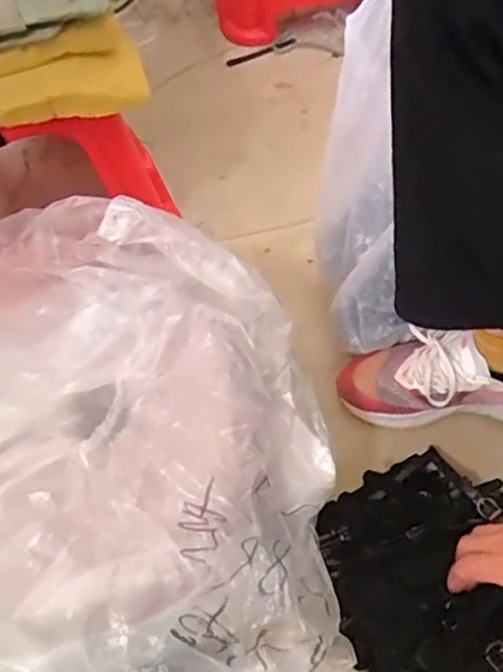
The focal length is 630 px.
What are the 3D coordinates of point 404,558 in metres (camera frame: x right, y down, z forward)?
(0.119, 0.173, 0.464)

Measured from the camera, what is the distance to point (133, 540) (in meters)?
0.399

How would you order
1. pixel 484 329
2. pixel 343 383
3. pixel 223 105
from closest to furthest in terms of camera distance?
pixel 484 329, pixel 343 383, pixel 223 105

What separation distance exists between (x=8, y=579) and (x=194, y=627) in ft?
0.389

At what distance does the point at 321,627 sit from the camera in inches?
15.16

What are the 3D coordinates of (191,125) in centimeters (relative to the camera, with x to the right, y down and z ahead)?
(-8.3, -30.5, 95.4)

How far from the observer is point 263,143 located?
0.925m

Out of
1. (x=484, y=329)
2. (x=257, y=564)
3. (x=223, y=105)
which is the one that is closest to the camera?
(x=257, y=564)

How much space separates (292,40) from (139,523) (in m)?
0.927

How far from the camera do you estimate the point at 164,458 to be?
1.379 ft

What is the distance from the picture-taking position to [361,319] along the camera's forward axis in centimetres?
62.1

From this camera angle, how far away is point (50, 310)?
51.4 cm

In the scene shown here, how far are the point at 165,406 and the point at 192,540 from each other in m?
0.093

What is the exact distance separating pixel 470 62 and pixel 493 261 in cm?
15.9

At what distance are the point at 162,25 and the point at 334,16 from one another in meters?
0.300

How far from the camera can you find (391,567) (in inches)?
18.14

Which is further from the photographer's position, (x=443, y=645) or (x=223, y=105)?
(x=223, y=105)

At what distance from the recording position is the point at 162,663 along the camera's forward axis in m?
0.336

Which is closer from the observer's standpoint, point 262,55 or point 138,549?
point 138,549

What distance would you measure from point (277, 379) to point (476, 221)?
193 mm

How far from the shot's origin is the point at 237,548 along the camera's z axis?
0.386 meters

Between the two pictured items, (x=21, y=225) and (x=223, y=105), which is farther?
(x=223, y=105)

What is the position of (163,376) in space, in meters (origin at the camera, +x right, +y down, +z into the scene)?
(-0.060, 0.030, 0.450)
